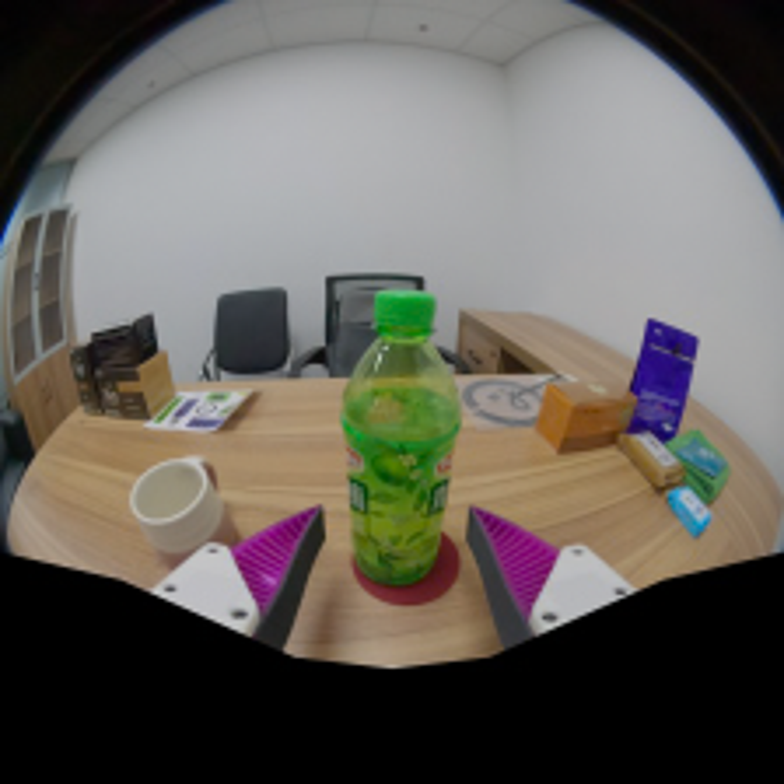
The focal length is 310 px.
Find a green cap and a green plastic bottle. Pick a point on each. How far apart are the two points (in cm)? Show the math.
Green cap: pixel (393, 306), depth ≈ 13.1 cm
Green plastic bottle: pixel (400, 400), depth ≈ 13.6 cm
Difference across the image ≈ 4.2 cm
Depth difference = 13.6 - 13.1 = 0.5 cm
Total distance = √(difference across the image² + depth difference²) = √(4.2² + 0.5²) = 4.2 cm
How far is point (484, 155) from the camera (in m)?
1.231
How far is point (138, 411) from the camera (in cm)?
37.3
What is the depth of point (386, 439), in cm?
13.8
